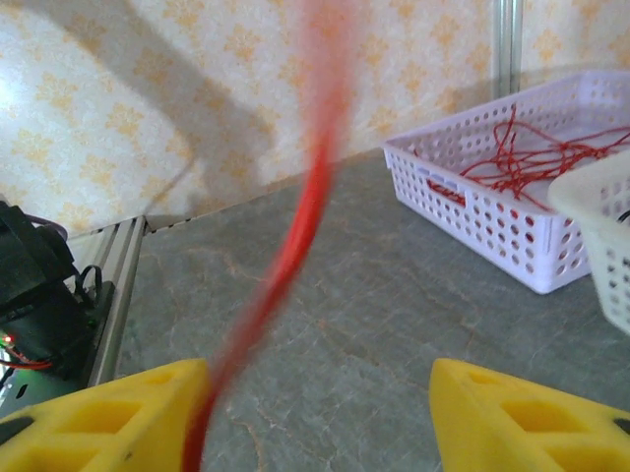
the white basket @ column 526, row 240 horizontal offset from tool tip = right by 159 millimetres
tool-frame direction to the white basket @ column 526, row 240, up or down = down
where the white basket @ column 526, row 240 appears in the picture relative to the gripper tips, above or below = above
